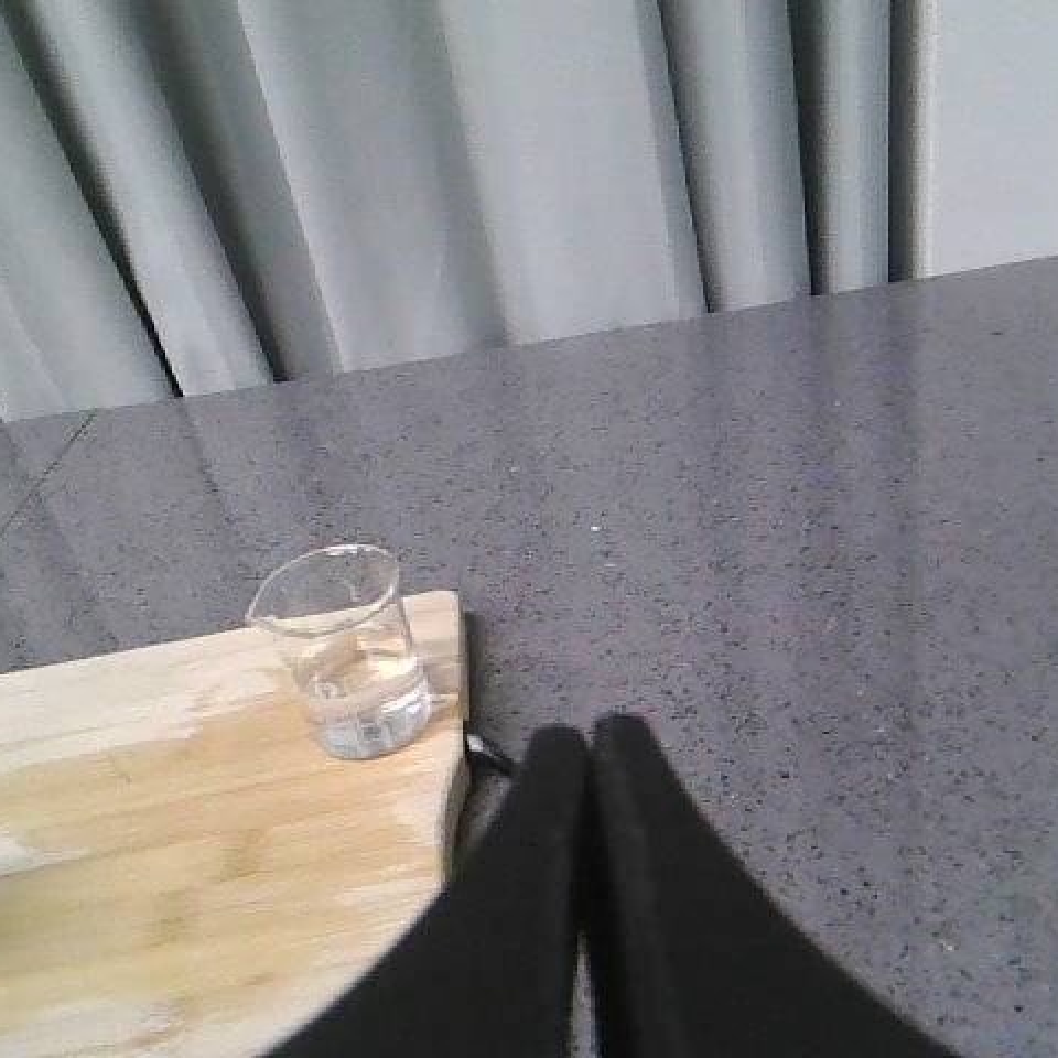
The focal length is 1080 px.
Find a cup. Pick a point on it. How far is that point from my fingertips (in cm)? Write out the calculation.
Where the fingertips would meet: at (605, 799), depth ≈ 11.7 cm
Cup: at (329, 607), depth ≈ 37.2 cm
Ahead = object depth - fingertip depth = 37.2 - 11.7 = 25.5 cm
Right of the fingertips ≈ -9.4 cm
Down from the fingertips ≈ 0.3 cm
Total distance = √(ahead² + right² + down²) = √(25.5² + (-9.4)² + 0.3²) = 27.2 cm
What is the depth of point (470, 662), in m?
0.445
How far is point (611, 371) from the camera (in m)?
0.670
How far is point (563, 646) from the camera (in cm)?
44.5
